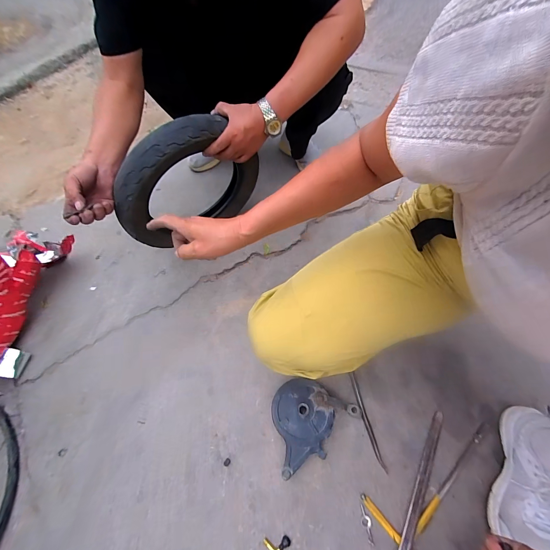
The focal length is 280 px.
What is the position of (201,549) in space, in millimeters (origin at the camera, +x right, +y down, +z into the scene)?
(-129, 480, 492)

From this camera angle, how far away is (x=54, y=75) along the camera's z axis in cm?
151.4

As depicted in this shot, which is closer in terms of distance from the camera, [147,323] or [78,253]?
[147,323]

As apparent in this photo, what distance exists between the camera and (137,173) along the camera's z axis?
53.3cm

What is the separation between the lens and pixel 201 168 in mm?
1005

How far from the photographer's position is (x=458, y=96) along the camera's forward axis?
0.164 m

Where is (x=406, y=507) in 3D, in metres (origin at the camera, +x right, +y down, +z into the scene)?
(0.239, 0.422, 0.508)

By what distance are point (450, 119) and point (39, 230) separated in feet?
3.742

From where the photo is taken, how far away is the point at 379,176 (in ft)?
1.291

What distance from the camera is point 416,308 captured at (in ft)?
1.425

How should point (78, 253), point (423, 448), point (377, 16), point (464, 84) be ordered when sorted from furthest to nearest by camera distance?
1. point (377, 16)
2. point (78, 253)
3. point (423, 448)
4. point (464, 84)

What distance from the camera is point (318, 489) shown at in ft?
1.744

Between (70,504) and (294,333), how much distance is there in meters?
0.538

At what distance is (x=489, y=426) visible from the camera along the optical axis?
0.572m

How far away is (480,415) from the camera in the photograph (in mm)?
589

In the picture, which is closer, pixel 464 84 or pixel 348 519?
pixel 464 84

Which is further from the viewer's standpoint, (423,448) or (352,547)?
(423,448)

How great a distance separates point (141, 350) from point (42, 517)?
327 millimetres

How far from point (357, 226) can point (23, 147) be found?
59.72 inches

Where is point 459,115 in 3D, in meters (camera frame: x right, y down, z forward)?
(0.109, -0.094, 0.166)

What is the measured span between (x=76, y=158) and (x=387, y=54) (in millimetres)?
1603

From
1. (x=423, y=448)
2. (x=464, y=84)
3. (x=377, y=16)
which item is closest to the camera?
(x=464, y=84)

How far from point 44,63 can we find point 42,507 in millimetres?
2024
